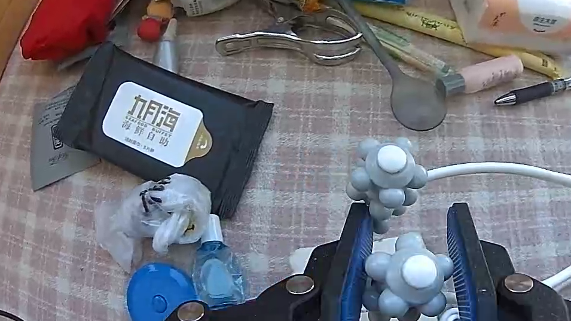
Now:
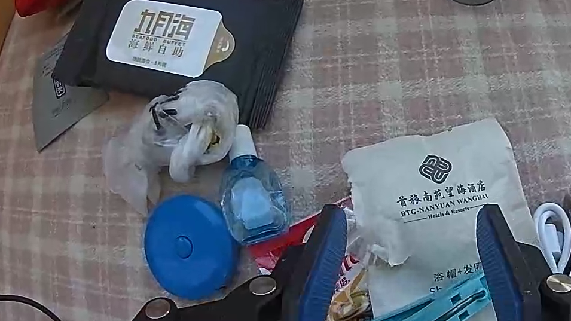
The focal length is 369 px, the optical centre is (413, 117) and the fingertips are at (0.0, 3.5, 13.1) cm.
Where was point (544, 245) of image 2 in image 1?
out of view
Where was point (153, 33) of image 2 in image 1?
[144, 119]
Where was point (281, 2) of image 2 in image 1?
[253, 109]
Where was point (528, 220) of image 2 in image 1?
out of view
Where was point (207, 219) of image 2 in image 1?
[179, 284]
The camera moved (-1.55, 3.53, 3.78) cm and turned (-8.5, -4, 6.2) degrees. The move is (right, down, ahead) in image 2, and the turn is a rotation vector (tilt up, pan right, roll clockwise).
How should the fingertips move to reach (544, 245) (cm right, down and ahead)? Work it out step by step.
Same point in image 1: out of view, so can't triangulate
Depth by eye: about 14.8 cm
Right of the camera: about 5.8 cm
Down from the camera: about 5.6 cm
Offset = (right, down, depth) - fingertips = (5.8, 5.6, 14.8) - (0.0, 3.5, 13.1) = (5.8, 2.1, 1.7) cm
Would the fingertips close on that exact spot? no
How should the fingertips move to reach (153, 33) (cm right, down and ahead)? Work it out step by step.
Same point in image 1: (144, 119)
Lens distortion: too large to triangulate
Depth by eye: about 15.8 cm
Right of the camera: about -13.9 cm
Down from the camera: about -4.5 cm
Offset = (right, down, depth) - fingertips = (-13.9, -4.5, 15.8) - (0.0, 3.5, 13.1) = (-13.9, -8.0, 2.7) cm
Would the fingertips close on that exact spot? no
